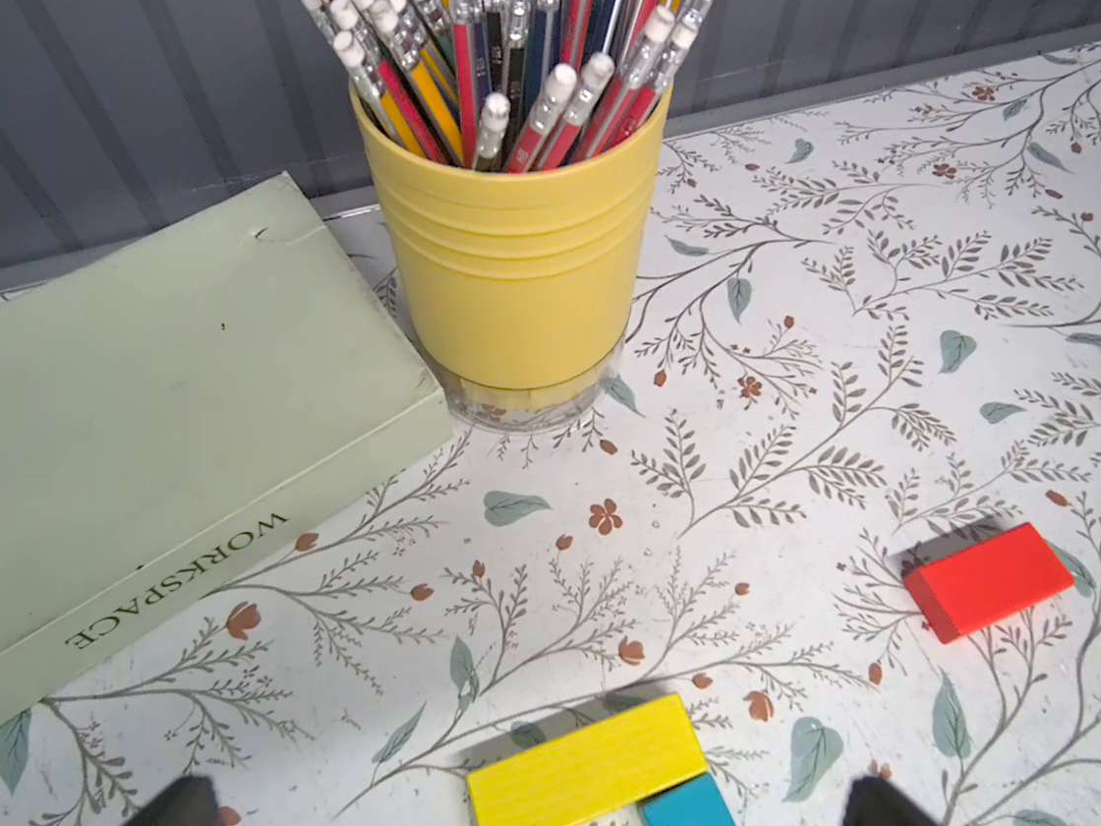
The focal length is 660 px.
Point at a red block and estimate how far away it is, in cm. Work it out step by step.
Position in the image: (1010, 571)
Opposite edges: (921, 610), (1055, 555)
Size in pixels = sqrt((1055 - 921)^2 + (610 - 555)^2) = 145 px
True size: about 6.5 cm
Depth = focal length * true size / size in pixels = 660 * 6.5 / 145 = 29.6 cm
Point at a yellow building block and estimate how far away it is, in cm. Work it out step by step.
Position in the image: (590, 772)
Opposite edges: (476, 820), (693, 730)
Size in pixels = sqrt((693 - 476)^2 + (820 - 730)^2) = 235 px
True size: about 8.9 cm
Depth = focal length * true size / size in pixels = 660 * 8.9 / 235 = 25.0 cm
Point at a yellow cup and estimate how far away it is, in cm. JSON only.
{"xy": [518, 252], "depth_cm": 23.3}
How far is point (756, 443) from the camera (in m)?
0.338
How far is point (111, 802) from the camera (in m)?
0.264
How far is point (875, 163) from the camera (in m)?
0.439
